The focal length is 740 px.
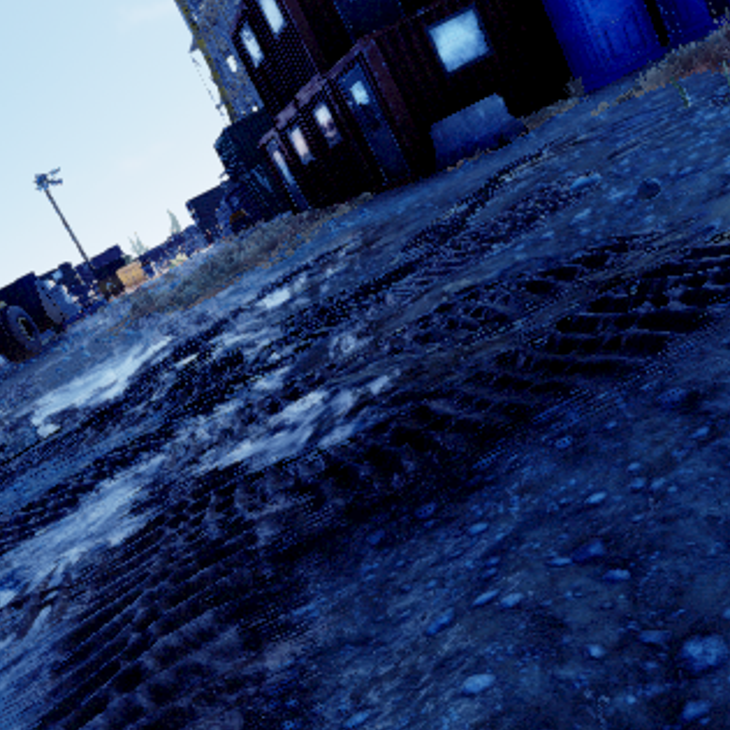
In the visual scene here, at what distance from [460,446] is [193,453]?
195cm

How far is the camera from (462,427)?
2634mm

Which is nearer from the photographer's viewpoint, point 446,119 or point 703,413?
point 703,413

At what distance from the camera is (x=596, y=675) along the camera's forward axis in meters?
1.42

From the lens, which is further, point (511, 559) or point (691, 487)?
point (511, 559)

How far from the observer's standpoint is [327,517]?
2382mm

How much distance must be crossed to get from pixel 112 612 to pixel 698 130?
15.9 ft

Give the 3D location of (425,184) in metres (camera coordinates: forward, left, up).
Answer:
(12.10, -0.93, 2.94)

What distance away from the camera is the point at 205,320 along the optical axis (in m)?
9.25

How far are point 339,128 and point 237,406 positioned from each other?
488 inches

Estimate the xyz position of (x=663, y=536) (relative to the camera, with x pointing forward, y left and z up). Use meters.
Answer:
(1.75, -0.67, -0.39)

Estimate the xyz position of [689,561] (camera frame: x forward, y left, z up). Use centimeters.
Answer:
(164, -68, -42)

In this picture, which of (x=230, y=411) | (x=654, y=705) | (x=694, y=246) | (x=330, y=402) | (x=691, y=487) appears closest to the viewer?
(x=654, y=705)

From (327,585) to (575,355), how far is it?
119 cm

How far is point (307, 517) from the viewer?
2.43m

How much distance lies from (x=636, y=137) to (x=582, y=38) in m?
7.59

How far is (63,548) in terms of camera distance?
3.52m

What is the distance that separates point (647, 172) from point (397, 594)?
12.3ft

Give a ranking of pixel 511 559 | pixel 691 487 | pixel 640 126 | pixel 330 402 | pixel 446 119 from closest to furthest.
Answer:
pixel 691 487 < pixel 511 559 < pixel 330 402 < pixel 640 126 < pixel 446 119

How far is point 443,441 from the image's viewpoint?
253cm

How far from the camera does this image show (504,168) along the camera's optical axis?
8573 mm

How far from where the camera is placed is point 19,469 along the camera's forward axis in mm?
6227

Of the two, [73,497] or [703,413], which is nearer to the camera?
[703,413]
